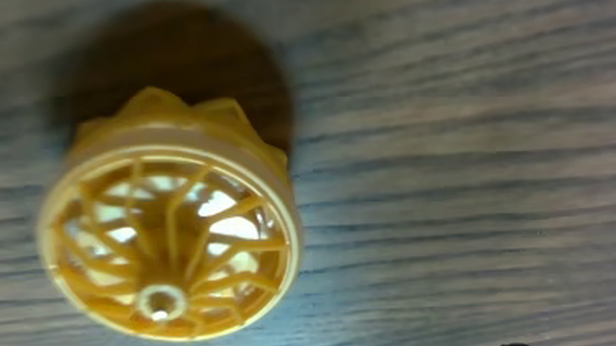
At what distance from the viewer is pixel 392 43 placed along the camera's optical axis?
10.7 centimetres

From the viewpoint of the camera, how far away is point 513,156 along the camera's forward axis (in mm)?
126

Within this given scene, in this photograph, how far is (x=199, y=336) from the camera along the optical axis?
111 millimetres

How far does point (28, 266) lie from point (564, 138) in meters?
0.13

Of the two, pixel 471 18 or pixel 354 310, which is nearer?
pixel 471 18

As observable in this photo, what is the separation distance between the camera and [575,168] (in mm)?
129

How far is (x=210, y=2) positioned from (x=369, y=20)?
0.099 feet

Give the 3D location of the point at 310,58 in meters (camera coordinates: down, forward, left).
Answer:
(-0.023, 0.107, 0.000)

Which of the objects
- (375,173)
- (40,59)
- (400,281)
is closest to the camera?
(40,59)

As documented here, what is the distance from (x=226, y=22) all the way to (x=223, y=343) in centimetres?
9.3

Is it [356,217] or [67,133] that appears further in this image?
[356,217]

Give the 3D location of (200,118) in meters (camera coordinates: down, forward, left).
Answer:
(-0.010, 0.095, 0.020)

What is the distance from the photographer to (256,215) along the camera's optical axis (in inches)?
3.84

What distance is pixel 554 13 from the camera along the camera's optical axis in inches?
4.26

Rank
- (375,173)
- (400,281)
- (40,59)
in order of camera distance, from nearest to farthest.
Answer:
(40,59)
(375,173)
(400,281)

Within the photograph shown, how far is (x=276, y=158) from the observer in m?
0.11

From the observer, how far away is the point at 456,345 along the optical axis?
161mm

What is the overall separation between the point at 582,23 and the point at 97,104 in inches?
3.81

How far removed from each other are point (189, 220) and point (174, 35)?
0.04 metres

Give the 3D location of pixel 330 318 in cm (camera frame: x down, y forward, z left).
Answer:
(4.1, 15.0, -0.6)

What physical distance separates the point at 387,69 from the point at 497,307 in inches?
3.15

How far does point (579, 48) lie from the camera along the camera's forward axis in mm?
113
